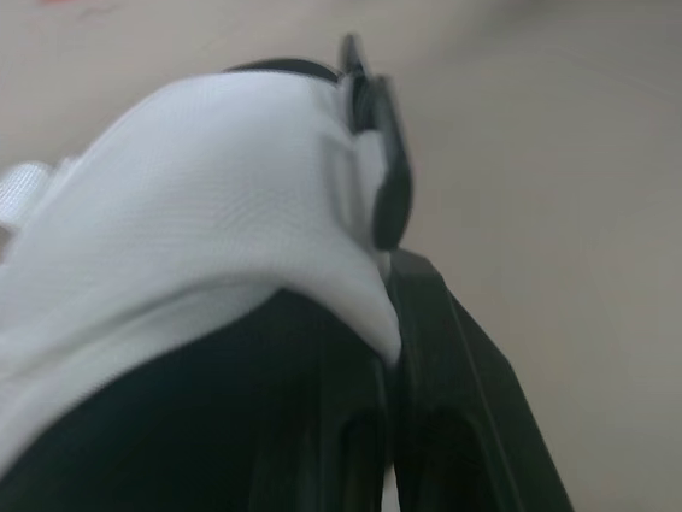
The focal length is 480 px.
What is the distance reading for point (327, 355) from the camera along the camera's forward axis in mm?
61

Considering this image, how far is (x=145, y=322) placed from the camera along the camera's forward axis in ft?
0.222

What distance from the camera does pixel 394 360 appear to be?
0.064 m

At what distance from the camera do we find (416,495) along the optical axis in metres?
0.063

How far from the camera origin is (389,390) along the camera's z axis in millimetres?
62

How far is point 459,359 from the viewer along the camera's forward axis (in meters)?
0.063

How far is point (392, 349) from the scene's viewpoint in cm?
6.4

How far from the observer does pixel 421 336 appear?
6.4 cm

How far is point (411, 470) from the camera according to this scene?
6.2cm
